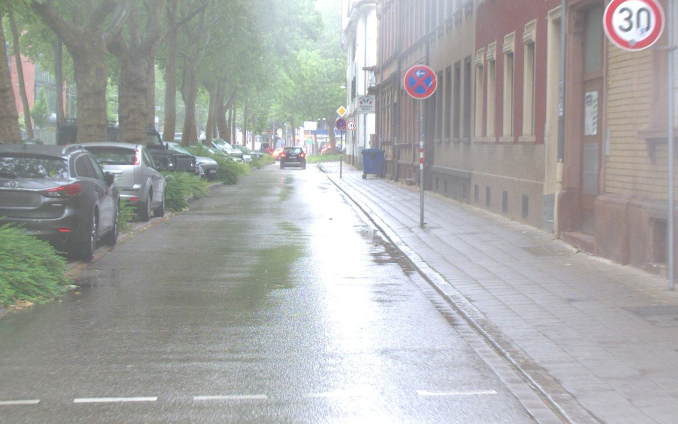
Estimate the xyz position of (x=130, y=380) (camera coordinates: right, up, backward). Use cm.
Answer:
(-144, -116, -1069)

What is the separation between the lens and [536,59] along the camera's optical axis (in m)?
27.9

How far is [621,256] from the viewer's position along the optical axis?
19233 mm

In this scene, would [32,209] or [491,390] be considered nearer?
[491,390]

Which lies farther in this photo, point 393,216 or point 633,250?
point 393,216

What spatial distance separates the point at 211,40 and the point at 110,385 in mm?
61775

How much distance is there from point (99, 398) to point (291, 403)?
48.8 inches

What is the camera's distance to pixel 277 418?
9.23 m

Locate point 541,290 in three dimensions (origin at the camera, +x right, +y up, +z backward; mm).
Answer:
(2161, -833, -16552)

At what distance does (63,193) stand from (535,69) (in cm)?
1150

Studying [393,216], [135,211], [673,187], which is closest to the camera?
[673,187]

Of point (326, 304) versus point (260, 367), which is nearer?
point (260, 367)

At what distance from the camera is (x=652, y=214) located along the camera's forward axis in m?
17.8

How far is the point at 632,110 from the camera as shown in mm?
19187

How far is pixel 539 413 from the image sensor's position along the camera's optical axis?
951 centimetres

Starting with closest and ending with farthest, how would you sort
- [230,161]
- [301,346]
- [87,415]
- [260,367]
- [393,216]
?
[87,415] → [260,367] → [301,346] → [393,216] → [230,161]

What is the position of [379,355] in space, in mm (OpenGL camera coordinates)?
(309, -1088, -11851)

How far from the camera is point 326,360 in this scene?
464 inches

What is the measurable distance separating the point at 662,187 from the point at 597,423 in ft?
29.7

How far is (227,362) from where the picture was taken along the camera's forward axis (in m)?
11.6

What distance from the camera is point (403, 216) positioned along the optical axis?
32.5 metres

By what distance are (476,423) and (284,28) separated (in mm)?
67424

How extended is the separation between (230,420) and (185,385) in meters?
1.35
